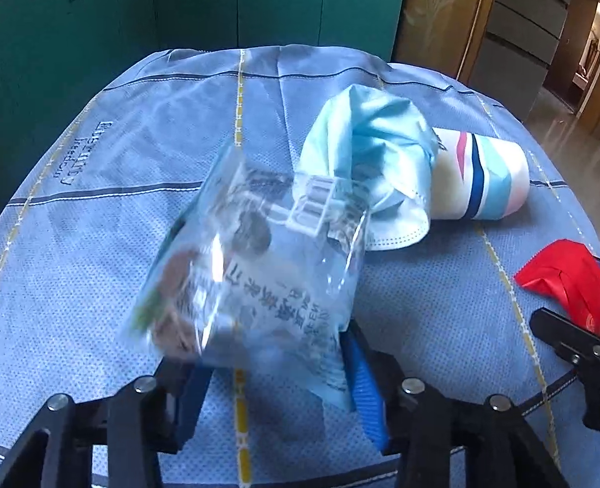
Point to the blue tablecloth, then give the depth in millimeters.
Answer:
[57,279], 124 millimeters

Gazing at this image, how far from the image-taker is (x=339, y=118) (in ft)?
0.41

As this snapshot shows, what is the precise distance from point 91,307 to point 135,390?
7.7cm

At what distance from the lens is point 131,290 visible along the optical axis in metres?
0.13

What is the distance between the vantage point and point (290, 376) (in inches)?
3.83

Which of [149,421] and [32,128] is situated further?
[32,128]

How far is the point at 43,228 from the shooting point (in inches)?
5.57

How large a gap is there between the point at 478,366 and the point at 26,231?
27.1cm

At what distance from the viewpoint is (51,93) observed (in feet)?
1.67

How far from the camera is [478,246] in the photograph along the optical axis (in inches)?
6.62

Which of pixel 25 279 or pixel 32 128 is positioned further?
pixel 32 128

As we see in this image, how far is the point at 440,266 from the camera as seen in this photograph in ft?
0.51

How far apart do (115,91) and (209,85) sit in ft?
0.34

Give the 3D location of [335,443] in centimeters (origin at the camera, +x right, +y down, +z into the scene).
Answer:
(1.5, 7.6, 9.9)

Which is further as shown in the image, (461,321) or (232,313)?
(461,321)

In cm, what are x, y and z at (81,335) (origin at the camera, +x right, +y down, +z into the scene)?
(-10.0, 4.2, 11.0)

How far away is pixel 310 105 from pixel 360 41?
1495 mm

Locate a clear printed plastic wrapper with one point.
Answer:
(256, 269)

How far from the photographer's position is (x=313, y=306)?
9.6cm
